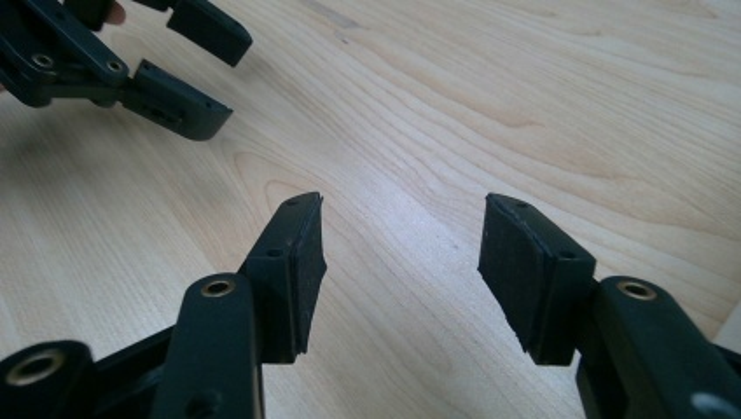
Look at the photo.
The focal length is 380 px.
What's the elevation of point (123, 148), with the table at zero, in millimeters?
0 millimetres

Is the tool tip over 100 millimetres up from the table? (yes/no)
no

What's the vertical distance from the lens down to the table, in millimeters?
157 millimetres

